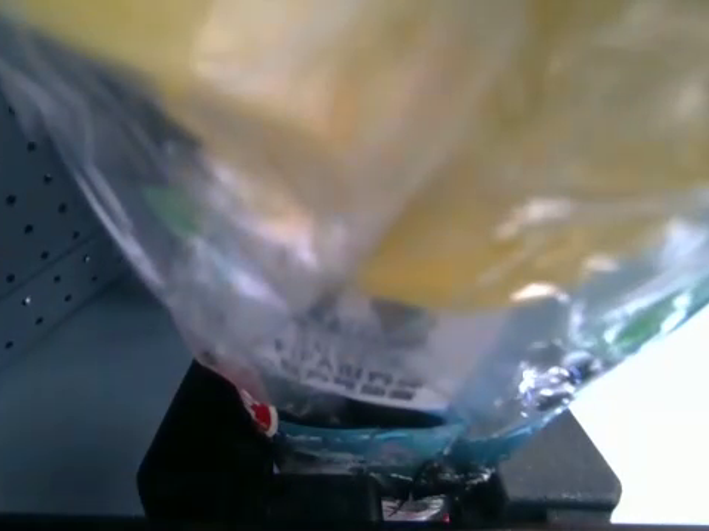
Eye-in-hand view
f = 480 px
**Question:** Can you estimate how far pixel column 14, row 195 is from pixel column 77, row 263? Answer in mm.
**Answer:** It's about 76 mm.

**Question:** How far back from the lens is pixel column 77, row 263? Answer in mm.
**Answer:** That's 329 mm.

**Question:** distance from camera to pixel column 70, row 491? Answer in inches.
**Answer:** Depth: 10.8 in.

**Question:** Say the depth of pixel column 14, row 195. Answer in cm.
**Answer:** Estimated at 26.4 cm.

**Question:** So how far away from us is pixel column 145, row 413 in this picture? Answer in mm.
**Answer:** Looks like 310 mm.

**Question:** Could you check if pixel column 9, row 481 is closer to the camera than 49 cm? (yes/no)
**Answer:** Yes.

